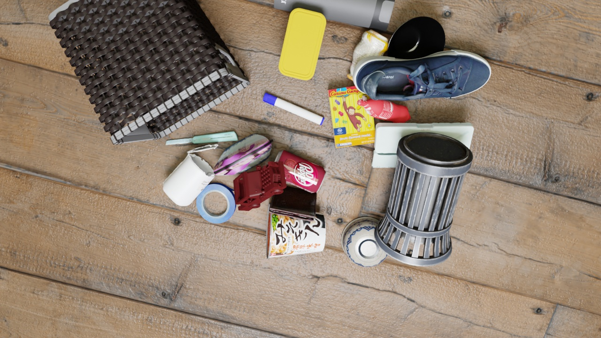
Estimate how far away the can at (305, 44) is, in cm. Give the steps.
Endpoints: (310, 10), (294, 78)
True size ≈ 14.5 cm
Size in pixels = √((310 − 294)² + (78 − 10)²) = 70 px
Focal length ≈ 430 px
Distance = focal length × true size / size in pixels = 430 × 14.5 / 70 = 89.1 cm
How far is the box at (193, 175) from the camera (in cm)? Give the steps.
Endpoints: (218, 144), (172, 201)
True size ≈ 16.3 cm
Size in pixels = √((218 − 172)² + (201 − 144)²) = 73 px
Distance = focal length × true size / size in pixels = 430 × 16.3 / 73 = 96.0 cm
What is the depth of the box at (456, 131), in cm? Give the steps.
Endpoints: (374, 145), (471, 145)
True size ≈ 20.6 cm
Size in pixels = 471 − 374 = 97 px
Distance = focal length × true size / size in pixels = 430 × 20.6 / 97 = 91.3 cm
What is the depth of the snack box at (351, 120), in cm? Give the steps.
Endpoints: (348, 86), (356, 145)
True size ≈ 13.0 cm
Size in pixels = √((356 − 348)² + (145 − 86)²) = 60 px
Distance = focal length × true size / size in pixels = 430 × 13.0 / 60 = 93.2 cm
